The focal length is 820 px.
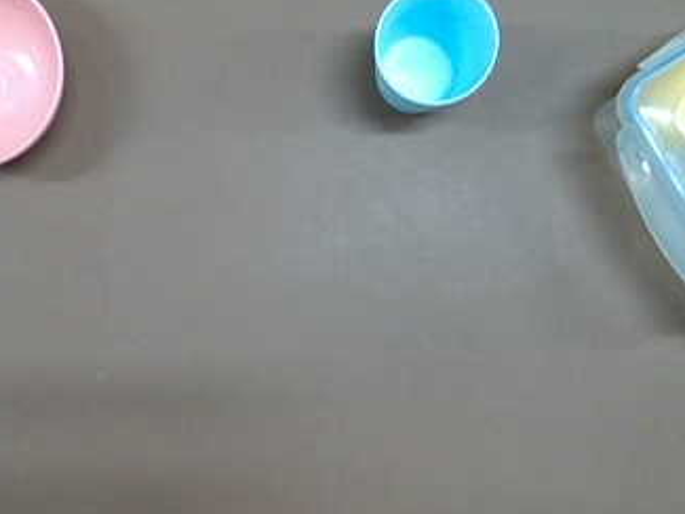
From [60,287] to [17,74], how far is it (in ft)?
0.516

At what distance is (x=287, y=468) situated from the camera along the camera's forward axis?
1.985ft

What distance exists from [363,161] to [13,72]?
262 mm

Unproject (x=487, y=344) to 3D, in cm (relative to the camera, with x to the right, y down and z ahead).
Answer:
(10.5, 6.5, 61.7)

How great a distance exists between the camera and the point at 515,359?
619mm

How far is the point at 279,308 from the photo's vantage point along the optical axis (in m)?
0.607

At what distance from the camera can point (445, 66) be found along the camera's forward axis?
0.613 meters

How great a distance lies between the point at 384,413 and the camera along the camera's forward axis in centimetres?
61.1

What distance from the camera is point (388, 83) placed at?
1.810 ft

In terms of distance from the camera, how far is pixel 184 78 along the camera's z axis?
60.6cm

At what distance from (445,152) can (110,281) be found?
263 mm

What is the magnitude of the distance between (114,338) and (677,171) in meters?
0.396

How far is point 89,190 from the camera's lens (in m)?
0.599

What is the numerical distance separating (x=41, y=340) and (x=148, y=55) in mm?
226

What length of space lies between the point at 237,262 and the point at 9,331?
182mm

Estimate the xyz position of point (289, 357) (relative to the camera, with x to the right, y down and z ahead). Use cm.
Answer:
(-4.0, 7.5, 60.7)

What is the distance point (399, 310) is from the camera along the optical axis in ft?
2.012

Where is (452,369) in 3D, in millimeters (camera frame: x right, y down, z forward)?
(79, 84, 615)
